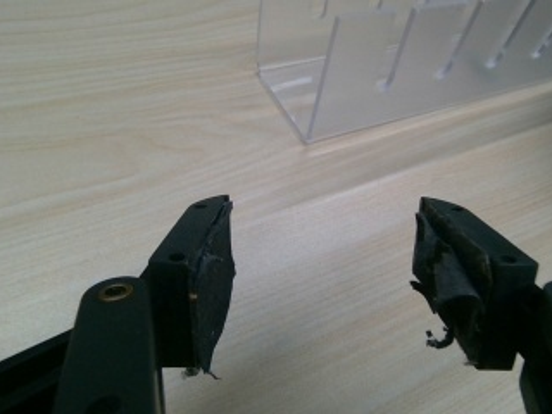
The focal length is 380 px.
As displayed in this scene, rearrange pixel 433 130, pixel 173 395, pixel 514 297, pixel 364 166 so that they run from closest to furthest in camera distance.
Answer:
pixel 514 297, pixel 173 395, pixel 364 166, pixel 433 130

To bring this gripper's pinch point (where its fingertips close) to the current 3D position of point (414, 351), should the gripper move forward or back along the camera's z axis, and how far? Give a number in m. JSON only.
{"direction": "forward", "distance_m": 0.028}

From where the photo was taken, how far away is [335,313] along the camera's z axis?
14.7 centimetres

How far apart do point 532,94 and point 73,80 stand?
291 millimetres

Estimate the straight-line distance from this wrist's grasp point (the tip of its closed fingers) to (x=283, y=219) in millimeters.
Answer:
58

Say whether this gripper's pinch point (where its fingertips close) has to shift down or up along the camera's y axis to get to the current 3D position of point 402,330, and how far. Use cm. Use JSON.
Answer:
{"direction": "down", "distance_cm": 4.1}

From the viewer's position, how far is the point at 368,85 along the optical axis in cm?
17.5

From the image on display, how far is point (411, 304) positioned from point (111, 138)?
6.26 inches

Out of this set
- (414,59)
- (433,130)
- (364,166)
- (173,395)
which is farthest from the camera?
(433,130)

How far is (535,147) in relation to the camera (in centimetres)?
21.8

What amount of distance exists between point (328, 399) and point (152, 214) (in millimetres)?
102

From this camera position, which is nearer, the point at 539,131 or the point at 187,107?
the point at 187,107

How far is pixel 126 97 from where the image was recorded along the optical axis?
20.5 cm

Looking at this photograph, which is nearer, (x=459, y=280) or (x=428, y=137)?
(x=459, y=280)

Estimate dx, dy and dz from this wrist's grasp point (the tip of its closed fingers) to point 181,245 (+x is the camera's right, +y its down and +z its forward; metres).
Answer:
(-0.034, 0.000, -0.035)

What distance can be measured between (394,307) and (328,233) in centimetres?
4.2

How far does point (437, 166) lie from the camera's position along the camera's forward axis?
0.200 metres

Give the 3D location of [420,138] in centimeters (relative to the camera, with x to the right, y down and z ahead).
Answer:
(8.3, -3.9, 21.1)

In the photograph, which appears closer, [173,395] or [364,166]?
[173,395]

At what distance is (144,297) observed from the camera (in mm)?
68

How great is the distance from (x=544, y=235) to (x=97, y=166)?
219 mm

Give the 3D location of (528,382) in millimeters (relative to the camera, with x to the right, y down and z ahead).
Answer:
(46, 32, 66)

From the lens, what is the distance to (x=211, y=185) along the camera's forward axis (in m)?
0.177

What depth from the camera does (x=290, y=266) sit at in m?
0.157

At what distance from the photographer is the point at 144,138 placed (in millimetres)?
189

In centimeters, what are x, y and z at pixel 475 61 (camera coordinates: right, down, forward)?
(10.7, -7.9, 19.6)

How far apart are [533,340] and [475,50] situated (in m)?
0.170
